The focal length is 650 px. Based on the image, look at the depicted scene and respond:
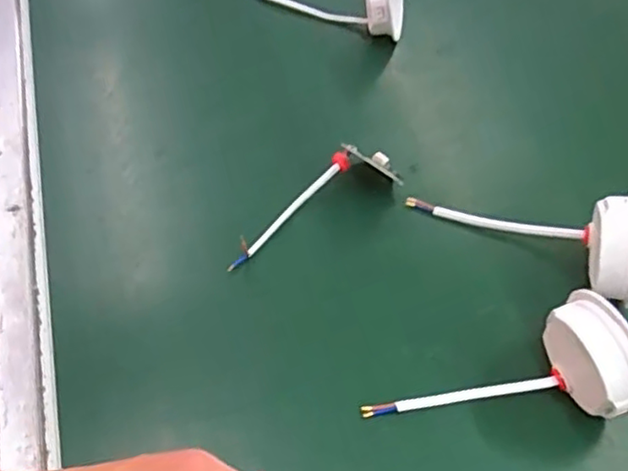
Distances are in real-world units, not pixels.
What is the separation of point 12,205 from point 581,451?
377 millimetres

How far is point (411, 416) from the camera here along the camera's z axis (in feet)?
1.24

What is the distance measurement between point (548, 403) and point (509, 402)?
2.3 centimetres

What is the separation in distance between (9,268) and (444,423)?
0.905ft

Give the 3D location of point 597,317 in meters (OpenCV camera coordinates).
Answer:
(0.152, 0.045, 0.372)

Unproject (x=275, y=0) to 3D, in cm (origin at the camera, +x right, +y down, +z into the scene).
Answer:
(-3.6, -21.4, 60.8)

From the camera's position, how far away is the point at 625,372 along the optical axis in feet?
1.18

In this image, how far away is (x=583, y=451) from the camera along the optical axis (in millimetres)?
383

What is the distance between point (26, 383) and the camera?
0.35 metres

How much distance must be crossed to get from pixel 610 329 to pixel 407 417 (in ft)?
0.39

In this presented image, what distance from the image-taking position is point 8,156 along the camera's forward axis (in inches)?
17.45

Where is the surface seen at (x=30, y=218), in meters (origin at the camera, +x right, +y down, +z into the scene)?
(-0.188, -0.011, 0.415)

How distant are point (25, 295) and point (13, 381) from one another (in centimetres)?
5.7

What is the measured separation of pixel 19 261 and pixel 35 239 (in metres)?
0.02

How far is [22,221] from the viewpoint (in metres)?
0.41

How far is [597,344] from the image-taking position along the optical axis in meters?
0.37

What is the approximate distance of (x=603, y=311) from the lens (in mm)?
373

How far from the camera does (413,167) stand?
0.50m
